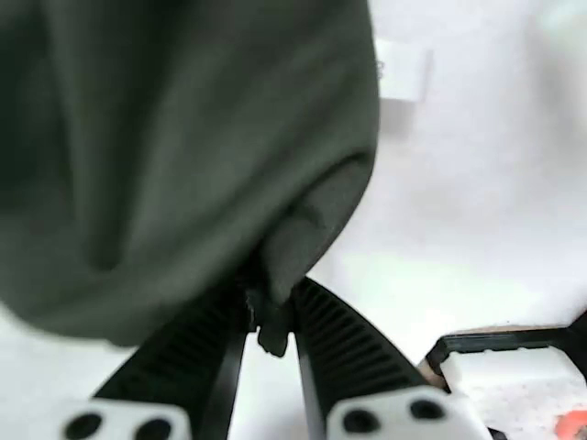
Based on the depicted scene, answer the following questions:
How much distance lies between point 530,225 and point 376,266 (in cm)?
5.8

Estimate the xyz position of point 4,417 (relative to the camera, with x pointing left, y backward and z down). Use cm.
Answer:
(13.7, -19.4, 9.3)

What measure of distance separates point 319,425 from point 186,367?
0.099 feet

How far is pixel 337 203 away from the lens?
0.433 feet

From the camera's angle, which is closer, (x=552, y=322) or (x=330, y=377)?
(x=330, y=377)

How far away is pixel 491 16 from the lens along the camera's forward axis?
0.118 meters

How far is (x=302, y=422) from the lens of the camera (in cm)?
20.4

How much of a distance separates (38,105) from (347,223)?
0.331ft

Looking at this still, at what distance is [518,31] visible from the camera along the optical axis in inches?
4.75

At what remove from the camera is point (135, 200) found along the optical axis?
135 millimetres

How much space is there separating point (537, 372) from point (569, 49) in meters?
0.127

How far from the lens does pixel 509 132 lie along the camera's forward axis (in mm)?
135

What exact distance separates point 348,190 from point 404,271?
4.8 cm

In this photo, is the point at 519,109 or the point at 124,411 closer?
the point at 124,411

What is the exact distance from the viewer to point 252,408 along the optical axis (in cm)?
19.7

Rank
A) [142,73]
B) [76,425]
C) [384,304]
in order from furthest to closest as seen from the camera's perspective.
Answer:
1. [384,304]
2. [142,73]
3. [76,425]

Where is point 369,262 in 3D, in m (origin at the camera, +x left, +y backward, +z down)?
(-0.029, -0.158, 0.016)

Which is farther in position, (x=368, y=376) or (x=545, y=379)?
(x=545, y=379)

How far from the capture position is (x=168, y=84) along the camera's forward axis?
0.121 meters

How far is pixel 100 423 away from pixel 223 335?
34 mm

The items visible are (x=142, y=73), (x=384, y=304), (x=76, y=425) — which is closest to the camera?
(x=76, y=425)

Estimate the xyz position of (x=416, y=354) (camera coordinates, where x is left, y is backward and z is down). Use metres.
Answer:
(-0.055, -0.183, 0.059)

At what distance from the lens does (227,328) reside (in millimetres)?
103
